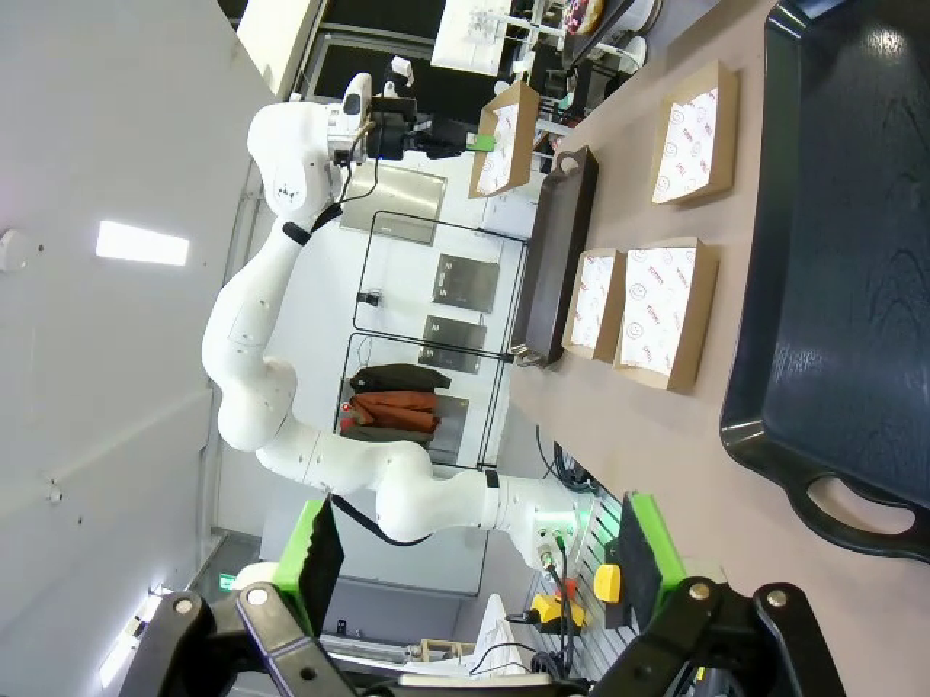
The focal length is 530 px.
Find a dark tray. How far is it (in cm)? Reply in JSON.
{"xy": [567, 240], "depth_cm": 90.7}
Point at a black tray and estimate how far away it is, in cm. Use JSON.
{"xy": [829, 395], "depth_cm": 28.3}
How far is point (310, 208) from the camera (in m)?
0.714
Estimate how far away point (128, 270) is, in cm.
242.0
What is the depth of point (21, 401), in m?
1.654
